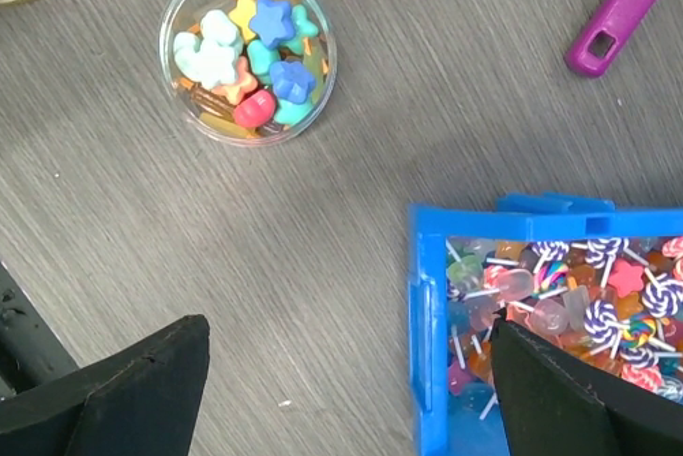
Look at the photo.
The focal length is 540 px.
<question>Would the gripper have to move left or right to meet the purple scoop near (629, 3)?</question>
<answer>Right, as far as I can tell.</answer>
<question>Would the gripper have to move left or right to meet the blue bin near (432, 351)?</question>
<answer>Right, as far as I can tell.</answer>
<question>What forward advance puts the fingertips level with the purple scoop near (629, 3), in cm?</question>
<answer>Estimated 21.1 cm.</answer>
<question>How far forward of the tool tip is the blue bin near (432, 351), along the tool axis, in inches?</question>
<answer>About 2.7 in along the axis.</answer>
